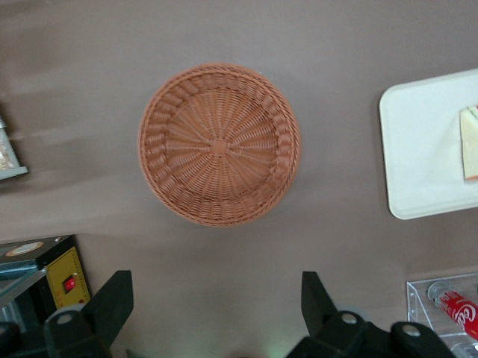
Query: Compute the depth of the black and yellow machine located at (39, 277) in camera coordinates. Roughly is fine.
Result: Approximately 50 cm.
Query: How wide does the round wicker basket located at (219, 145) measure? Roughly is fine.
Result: Approximately 29 cm.
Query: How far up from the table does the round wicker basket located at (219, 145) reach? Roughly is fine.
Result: Approximately 6 cm.
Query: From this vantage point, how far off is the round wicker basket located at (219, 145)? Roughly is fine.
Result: Approximately 56 cm.
